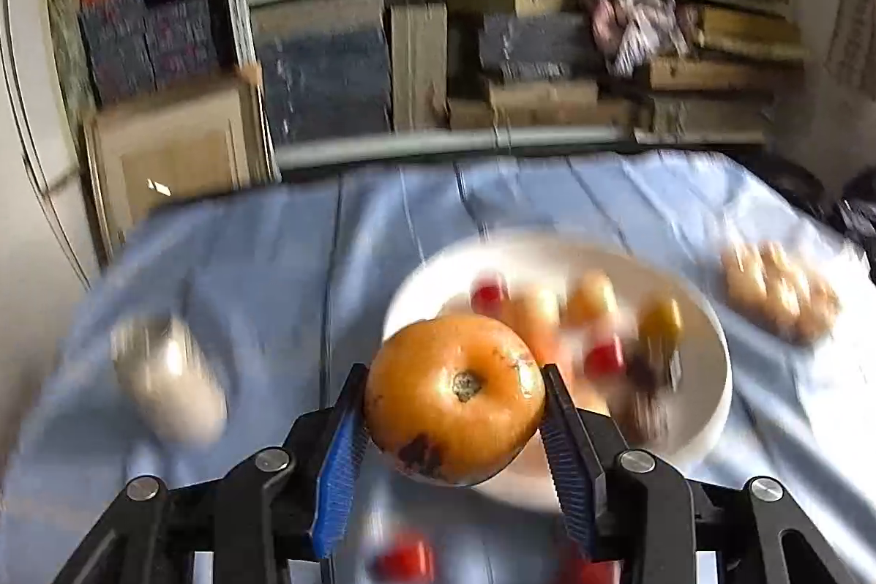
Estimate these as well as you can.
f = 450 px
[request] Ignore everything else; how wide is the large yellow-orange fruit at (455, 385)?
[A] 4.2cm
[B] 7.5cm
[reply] A
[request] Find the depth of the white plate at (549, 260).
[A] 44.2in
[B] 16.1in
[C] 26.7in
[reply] B
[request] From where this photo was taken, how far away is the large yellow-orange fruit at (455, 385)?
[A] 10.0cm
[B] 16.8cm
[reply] A
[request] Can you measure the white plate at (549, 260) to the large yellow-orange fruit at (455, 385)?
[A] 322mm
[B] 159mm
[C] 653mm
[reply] A
